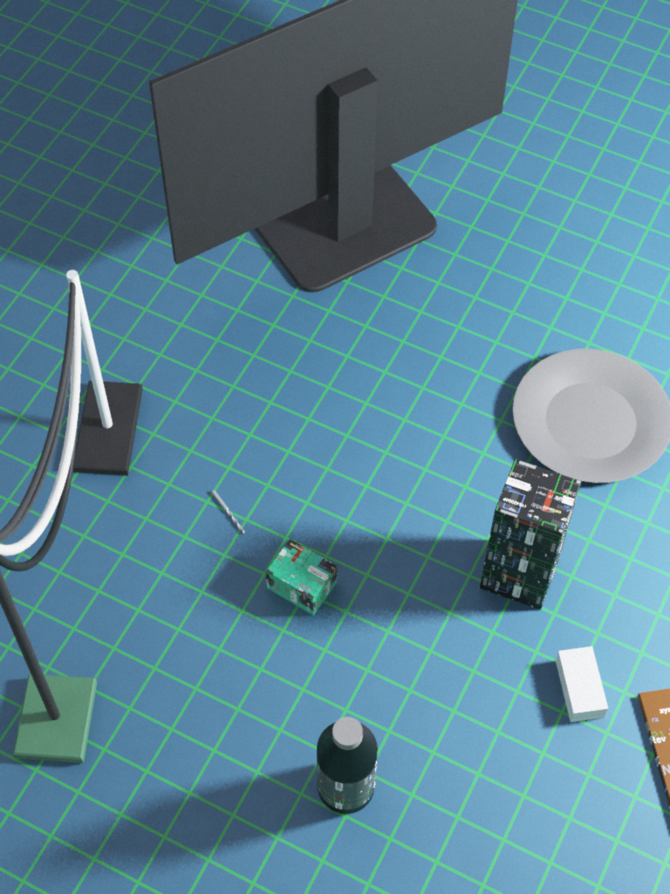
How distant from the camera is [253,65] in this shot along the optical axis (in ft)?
5.578

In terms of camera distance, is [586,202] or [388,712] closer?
[388,712]

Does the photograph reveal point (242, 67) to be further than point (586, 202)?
No

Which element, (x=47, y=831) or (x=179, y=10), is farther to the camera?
(x=179, y=10)

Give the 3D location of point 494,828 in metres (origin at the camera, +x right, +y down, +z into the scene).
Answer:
(0.172, 0.412, 1.600)

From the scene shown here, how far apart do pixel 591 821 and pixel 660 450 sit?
18.77 inches

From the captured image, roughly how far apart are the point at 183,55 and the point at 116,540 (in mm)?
820

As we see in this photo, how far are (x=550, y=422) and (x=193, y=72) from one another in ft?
2.027

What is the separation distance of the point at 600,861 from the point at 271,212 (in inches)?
35.48

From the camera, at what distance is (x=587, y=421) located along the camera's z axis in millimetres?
1870

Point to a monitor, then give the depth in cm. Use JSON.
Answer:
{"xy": [325, 129], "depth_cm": 186.0}

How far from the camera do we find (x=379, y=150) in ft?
6.416

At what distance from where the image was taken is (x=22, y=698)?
5.500 feet

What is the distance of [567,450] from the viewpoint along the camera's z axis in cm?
184.7

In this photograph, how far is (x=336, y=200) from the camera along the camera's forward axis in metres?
1.948

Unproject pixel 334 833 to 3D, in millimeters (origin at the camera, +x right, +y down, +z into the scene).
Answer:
(0, 416, 1597)

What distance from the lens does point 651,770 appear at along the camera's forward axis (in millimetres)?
1635

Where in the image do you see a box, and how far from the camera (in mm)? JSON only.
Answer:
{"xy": [301, 576], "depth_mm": 1709}

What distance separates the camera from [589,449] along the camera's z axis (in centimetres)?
184.9
